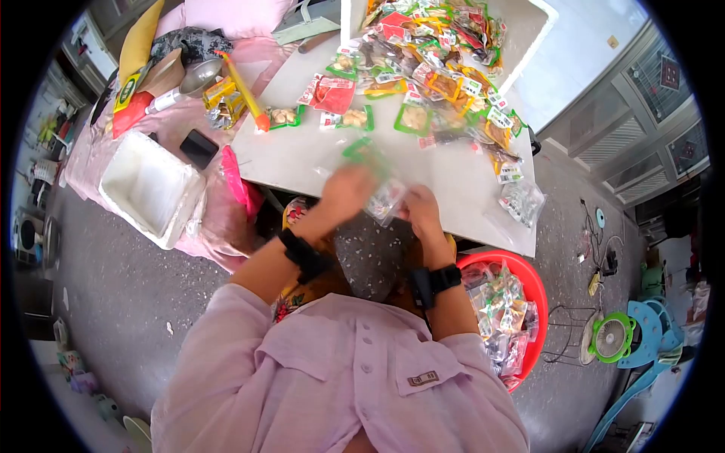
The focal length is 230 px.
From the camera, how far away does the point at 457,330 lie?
0.339 metres

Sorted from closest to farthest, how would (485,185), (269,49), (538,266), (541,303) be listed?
1. (485,185)
2. (269,49)
3. (541,303)
4. (538,266)

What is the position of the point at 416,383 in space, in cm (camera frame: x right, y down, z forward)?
(5.8, 17.1, 20.5)

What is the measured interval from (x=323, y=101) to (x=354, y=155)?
0.592 ft

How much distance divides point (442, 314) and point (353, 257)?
0.579 m

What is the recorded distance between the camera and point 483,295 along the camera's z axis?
0.718 meters

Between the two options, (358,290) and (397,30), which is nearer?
(397,30)

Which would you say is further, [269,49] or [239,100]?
[269,49]

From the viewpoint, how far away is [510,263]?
78.4 centimetres

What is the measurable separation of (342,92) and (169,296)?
3.856ft

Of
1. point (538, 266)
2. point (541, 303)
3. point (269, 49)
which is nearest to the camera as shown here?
point (269, 49)

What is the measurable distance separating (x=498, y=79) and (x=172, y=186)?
38.76 inches

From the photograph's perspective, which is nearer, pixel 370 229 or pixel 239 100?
pixel 239 100

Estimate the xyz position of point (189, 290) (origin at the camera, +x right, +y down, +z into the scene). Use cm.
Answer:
(-79.5, 28.9, 80.5)

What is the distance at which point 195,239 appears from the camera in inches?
18.06

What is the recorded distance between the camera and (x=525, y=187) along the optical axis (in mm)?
482

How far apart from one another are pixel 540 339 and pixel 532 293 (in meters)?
0.224

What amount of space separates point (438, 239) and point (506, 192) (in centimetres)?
27.3

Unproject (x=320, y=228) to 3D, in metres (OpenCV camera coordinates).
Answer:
(-0.067, 0.002, 0.356)

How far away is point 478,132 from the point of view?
1.627ft

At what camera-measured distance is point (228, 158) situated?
0.462 m

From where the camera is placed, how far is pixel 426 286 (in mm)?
352

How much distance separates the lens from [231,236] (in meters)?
0.506
